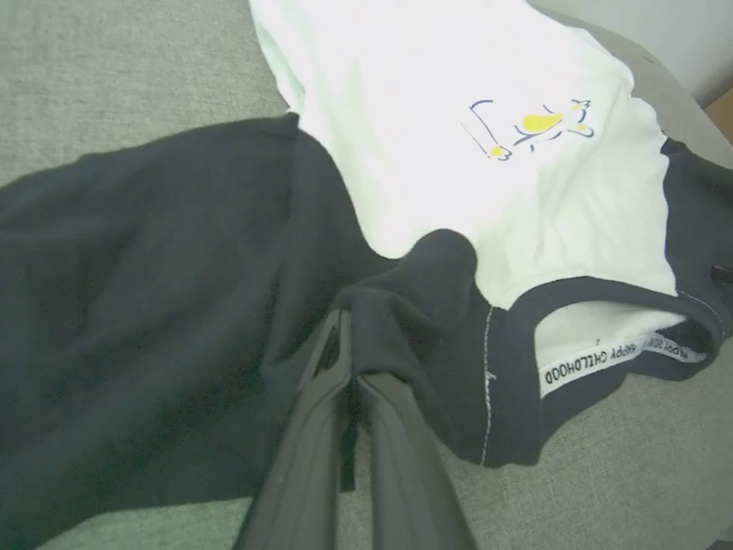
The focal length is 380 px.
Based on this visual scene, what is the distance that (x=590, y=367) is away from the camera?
17.1cm

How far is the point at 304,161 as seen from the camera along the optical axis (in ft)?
0.487

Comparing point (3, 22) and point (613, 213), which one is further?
point (613, 213)

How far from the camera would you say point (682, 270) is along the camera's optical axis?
0.717 ft

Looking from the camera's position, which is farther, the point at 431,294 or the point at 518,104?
the point at 518,104

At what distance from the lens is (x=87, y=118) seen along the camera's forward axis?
13.2 centimetres

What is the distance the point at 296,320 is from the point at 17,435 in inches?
2.98

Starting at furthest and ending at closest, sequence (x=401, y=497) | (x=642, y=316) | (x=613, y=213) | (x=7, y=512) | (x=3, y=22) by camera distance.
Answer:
1. (x=613, y=213)
2. (x=642, y=316)
3. (x=3, y=22)
4. (x=7, y=512)
5. (x=401, y=497)

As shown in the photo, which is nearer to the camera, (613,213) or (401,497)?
(401,497)

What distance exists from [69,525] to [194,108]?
143 millimetres

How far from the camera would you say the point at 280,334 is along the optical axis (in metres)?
0.120

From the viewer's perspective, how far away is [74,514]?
9.4 centimetres

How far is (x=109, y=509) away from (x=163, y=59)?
0.164 metres

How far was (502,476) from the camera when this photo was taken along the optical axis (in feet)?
0.472

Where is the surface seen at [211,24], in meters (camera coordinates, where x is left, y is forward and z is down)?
(0.075, 0.176, -0.120)

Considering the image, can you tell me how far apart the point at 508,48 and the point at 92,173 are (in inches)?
10.15

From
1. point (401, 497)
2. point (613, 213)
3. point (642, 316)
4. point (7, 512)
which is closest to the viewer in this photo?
point (401, 497)

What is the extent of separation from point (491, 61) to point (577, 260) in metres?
0.141

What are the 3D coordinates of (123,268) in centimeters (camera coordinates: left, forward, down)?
(7.4, 11.5, -0.2)

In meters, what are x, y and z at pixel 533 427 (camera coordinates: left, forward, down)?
(-0.061, 0.140, 0.057)

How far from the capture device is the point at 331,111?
167mm

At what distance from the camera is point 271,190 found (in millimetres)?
143

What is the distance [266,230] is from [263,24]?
112 mm
